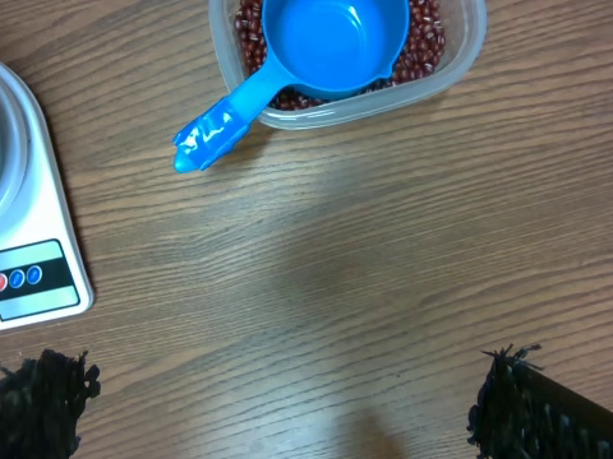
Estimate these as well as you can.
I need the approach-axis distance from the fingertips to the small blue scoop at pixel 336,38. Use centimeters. Around 22 centimeters.
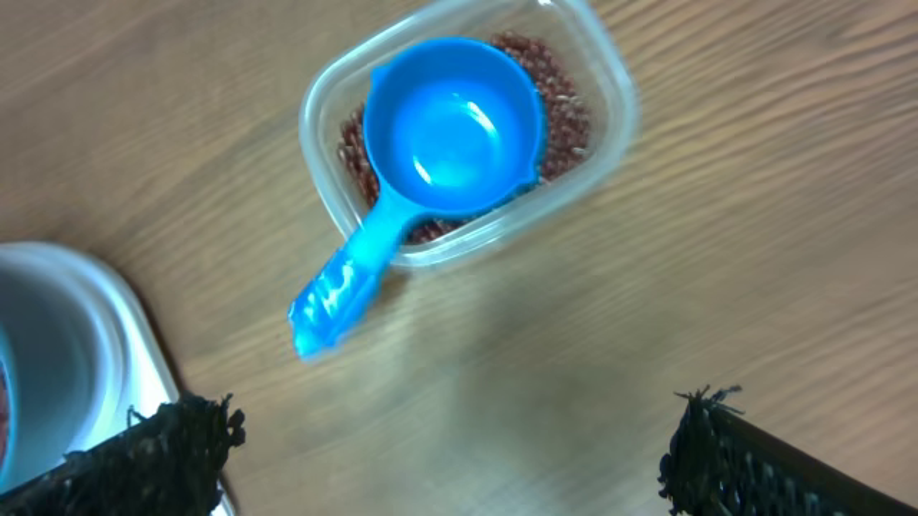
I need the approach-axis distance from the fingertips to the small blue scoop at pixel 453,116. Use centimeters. Around 19 centimeters.
